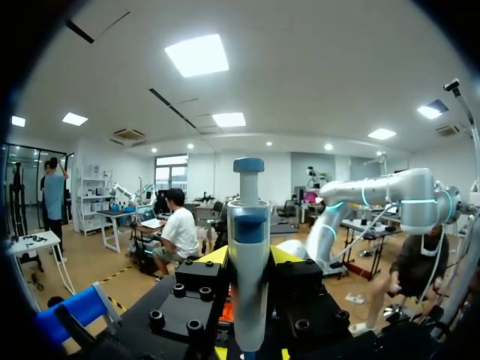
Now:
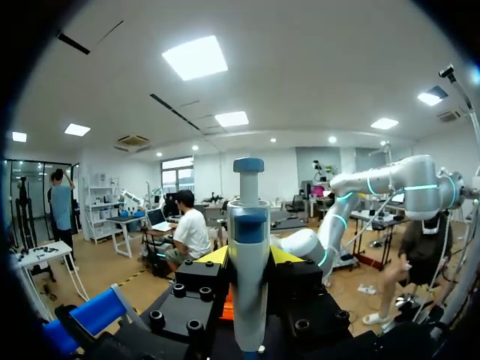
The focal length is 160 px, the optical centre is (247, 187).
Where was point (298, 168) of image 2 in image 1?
[291, 173]
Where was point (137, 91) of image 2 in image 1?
[137, 85]
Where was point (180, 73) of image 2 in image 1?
[181, 70]
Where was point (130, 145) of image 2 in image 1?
[126, 139]
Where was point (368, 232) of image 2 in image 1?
[359, 242]
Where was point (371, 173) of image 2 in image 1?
[366, 183]
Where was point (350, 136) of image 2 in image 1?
[346, 145]
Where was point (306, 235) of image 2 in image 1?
[296, 243]
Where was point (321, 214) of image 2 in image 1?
[312, 221]
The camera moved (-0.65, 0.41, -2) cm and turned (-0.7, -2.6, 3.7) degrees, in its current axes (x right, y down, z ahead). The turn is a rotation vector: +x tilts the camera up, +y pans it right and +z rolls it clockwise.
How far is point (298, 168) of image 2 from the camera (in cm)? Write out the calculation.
Match in image 1: (291, 173)
Lens distortion: small
Without the rotation = (291, 173) rotated by (0.7, 2.6, -3.7) degrees = (298, 168)
Disparity in x = 298 − 298 = 0 px, too small to triangulate
Depth by eye ≈ 520.1 cm
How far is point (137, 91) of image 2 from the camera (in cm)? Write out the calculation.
Match in image 1: (137, 85)
Lens distortion: too large to triangulate
Depth by eye ≈ 152.1 cm
